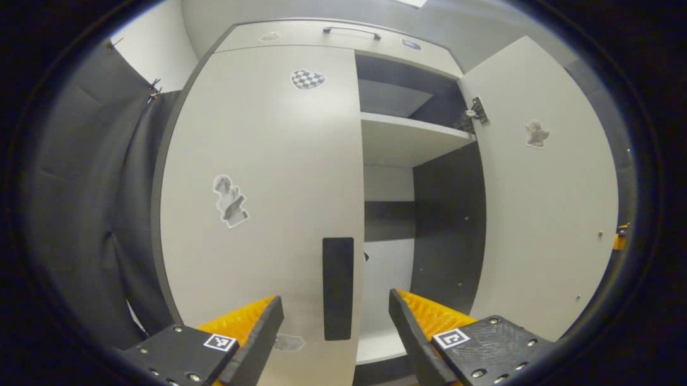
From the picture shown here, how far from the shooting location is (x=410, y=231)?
552 millimetres

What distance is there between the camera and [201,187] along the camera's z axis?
194 mm

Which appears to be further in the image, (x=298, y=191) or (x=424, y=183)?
(x=424, y=183)

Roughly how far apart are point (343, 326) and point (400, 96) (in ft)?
1.775

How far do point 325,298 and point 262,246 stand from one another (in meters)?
0.094

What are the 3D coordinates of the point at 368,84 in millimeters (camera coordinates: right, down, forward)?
(60, -279, 391)

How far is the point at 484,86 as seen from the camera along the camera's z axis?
0.262m

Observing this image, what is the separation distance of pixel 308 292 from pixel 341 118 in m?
0.252

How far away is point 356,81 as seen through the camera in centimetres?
26.3

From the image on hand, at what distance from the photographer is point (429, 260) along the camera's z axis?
48.0 centimetres

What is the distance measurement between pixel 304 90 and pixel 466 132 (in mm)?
302

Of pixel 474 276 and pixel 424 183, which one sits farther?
pixel 424 183

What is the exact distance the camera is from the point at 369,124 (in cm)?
27.4

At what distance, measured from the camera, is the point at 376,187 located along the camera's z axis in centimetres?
53.1

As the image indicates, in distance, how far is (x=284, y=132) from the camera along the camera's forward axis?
0.743 ft

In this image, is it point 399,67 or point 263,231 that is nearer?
point 263,231

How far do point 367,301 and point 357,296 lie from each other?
39.3cm

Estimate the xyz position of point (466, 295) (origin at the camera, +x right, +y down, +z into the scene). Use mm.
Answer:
(273, 252, 325)

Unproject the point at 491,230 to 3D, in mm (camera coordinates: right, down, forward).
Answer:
(272, 77, 291)

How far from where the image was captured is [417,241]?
0.539 meters

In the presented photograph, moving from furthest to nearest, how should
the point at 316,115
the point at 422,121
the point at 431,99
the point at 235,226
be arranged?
1. the point at 422,121
2. the point at 431,99
3. the point at 316,115
4. the point at 235,226

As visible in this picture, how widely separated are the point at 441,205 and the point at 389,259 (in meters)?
0.230

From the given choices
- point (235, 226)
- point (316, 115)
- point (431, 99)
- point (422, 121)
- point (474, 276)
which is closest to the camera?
point (235, 226)
